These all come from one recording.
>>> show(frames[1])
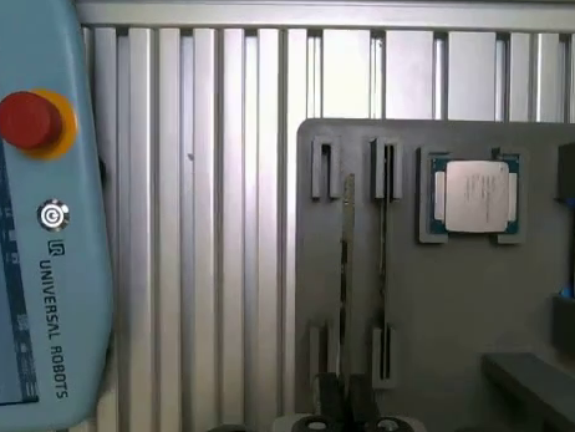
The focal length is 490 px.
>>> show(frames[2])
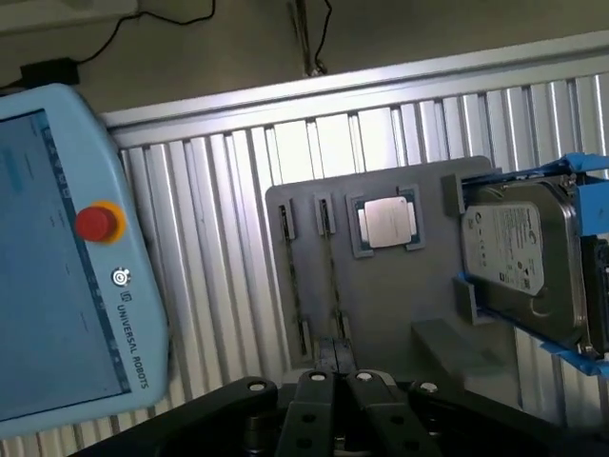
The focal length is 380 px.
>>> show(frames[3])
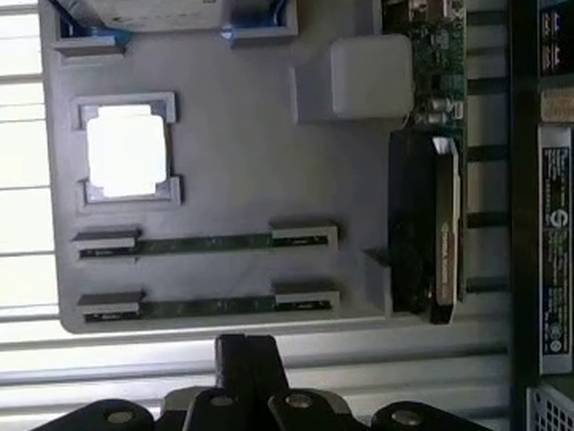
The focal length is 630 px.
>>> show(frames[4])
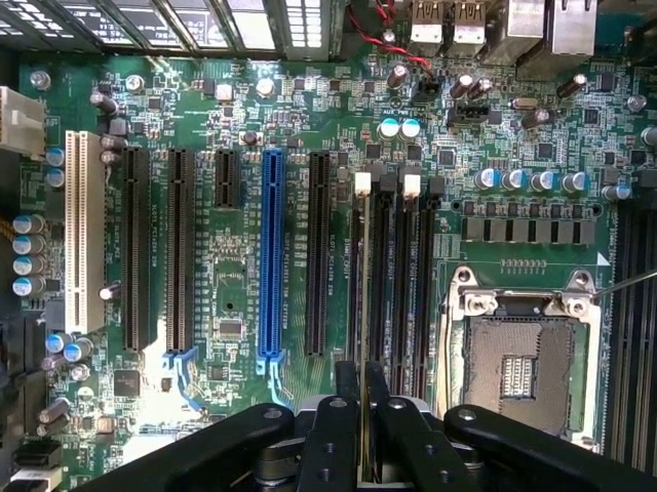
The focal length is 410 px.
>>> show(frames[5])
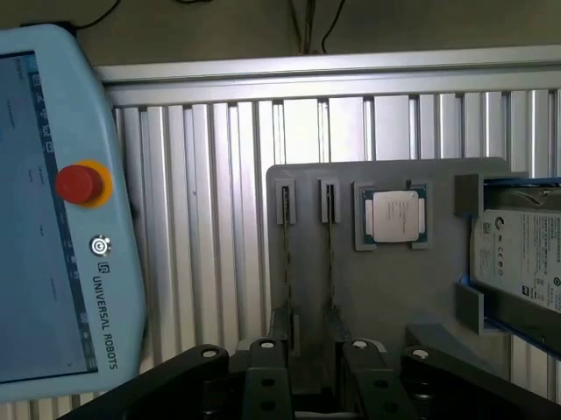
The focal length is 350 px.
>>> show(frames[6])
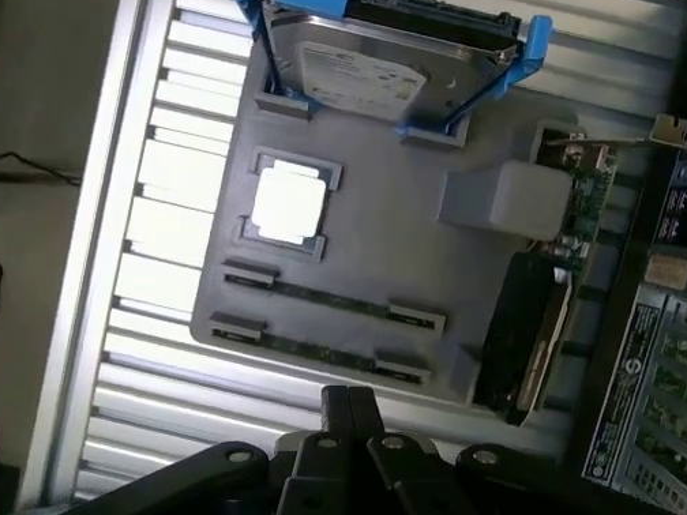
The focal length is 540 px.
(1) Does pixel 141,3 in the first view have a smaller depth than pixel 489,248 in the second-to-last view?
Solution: nope
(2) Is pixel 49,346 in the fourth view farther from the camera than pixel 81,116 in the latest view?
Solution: nope
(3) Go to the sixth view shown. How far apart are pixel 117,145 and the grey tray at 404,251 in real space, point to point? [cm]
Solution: 20.8 centimetres
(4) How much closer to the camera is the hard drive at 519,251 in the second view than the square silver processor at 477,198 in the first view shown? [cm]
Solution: 3.9 centimetres
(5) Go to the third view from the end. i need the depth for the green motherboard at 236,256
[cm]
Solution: 18.5 centimetres
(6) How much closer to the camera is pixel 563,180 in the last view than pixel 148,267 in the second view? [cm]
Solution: 11.4 centimetres
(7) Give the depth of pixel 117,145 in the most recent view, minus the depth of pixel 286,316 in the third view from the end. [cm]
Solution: 17.0 centimetres
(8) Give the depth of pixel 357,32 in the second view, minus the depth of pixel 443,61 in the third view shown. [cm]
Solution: 84.8 centimetres
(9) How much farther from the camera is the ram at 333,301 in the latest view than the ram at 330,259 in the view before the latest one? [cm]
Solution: 6.0 centimetres
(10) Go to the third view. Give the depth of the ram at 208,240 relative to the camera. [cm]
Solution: 35.8 centimetres
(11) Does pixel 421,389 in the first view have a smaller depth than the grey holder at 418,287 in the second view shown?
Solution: yep
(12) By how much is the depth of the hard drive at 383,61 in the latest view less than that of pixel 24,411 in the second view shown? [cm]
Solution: 11.8 centimetres
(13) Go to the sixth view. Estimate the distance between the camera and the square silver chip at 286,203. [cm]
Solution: 33.7 centimetres
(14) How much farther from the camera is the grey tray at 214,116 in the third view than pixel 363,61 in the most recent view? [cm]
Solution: 11.7 centimetres
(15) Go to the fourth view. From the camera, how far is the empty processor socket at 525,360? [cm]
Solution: 18.8 centimetres
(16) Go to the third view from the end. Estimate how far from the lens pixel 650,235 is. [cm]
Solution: 18.4 centimetres
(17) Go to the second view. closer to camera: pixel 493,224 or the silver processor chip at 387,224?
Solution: pixel 493,224
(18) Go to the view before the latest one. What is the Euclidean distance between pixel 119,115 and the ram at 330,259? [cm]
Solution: 22.7 centimetres
